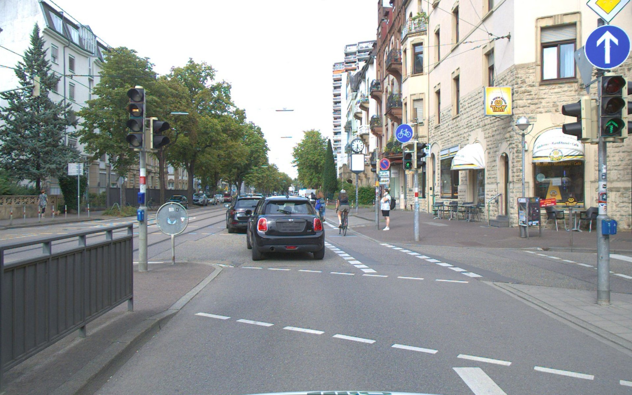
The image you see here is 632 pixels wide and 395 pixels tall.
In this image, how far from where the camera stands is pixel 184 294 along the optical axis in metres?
8.03

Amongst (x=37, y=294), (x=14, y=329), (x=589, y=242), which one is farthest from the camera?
(x=589, y=242)

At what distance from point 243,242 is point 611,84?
45.1 feet

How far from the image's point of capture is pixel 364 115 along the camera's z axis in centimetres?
6942

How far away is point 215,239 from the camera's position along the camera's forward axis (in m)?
17.9

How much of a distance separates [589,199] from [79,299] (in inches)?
722

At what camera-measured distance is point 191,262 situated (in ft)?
38.3

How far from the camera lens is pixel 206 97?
202 ft

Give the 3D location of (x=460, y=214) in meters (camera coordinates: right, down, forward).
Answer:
(7.13, 0.99, 27.12)

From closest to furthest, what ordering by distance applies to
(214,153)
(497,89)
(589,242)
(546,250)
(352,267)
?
(352,267) < (546,250) < (589,242) < (497,89) < (214,153)

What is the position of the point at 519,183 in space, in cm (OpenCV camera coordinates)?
(746, -37, 1998)

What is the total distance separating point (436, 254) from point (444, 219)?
1280cm

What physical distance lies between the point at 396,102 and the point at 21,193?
27632mm

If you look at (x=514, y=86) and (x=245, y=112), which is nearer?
(x=514, y=86)

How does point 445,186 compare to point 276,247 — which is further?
point 445,186

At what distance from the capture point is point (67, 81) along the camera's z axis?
5399 cm

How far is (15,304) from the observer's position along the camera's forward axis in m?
3.85

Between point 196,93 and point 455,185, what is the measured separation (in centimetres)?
4218

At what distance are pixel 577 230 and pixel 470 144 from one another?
717 centimetres

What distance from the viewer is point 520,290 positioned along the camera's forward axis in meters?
8.55

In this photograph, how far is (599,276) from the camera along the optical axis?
9784 millimetres

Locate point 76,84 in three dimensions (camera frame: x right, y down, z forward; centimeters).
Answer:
(-2581, -1106, 5601)

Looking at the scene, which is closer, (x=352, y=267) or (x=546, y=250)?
(x=352, y=267)
